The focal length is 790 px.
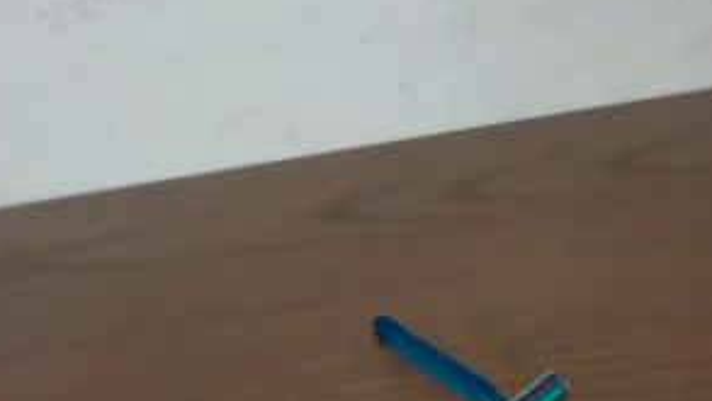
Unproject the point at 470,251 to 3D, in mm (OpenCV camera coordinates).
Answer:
(68, 30, 463)

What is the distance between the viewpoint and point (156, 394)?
41.0cm

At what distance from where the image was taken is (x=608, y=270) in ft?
1.366

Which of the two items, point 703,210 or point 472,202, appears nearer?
point 703,210

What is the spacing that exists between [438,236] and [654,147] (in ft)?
0.581

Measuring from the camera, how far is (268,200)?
0.575 metres

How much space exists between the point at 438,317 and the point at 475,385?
6.8cm

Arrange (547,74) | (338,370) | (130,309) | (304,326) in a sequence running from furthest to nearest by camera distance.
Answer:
(547,74) → (130,309) → (304,326) → (338,370)

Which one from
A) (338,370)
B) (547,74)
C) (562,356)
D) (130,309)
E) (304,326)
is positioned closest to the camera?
(562,356)

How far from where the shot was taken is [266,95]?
23.89 inches

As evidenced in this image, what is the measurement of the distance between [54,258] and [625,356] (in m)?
0.378

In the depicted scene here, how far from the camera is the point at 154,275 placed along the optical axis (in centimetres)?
51.3

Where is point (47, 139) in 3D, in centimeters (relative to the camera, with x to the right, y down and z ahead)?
(-21.5, -4.3, 62.3)

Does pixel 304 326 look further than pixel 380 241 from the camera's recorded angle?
No

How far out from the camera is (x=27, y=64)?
598 millimetres

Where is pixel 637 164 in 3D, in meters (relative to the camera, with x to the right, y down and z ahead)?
(0.192, -0.025, 0.516)

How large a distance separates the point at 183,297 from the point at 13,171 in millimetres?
224

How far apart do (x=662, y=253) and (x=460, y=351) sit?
131mm

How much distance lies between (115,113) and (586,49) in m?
0.348

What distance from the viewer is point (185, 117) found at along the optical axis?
2.019ft

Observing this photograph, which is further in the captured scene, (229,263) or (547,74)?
(547,74)

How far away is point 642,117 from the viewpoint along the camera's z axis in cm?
57.7

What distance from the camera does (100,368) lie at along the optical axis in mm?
439
